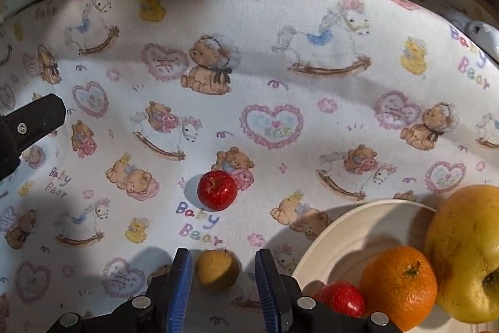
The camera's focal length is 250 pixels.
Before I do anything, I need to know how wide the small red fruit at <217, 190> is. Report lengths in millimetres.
26 millimetres
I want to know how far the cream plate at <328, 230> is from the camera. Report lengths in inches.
5.0 inches
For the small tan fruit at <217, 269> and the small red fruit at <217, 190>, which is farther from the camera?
The small red fruit
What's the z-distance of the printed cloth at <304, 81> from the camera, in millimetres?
112 millimetres
